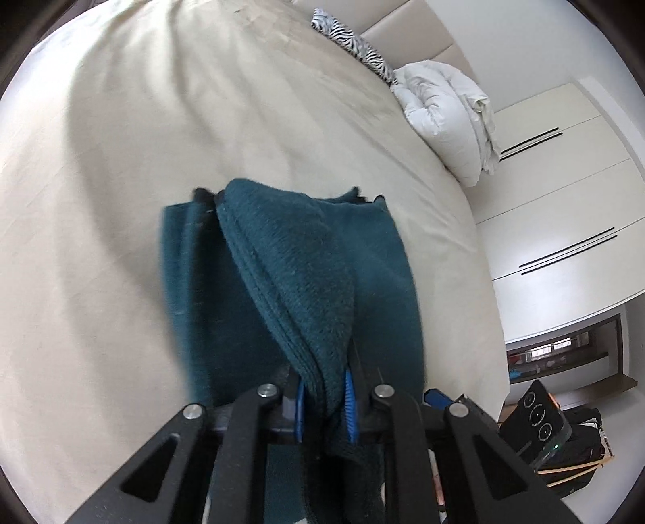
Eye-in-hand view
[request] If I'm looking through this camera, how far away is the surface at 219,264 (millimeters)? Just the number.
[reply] 148
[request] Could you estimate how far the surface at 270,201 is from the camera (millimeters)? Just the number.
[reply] 132
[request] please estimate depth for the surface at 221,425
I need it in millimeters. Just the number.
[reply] 66
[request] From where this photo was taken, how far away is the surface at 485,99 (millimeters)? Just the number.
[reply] 715
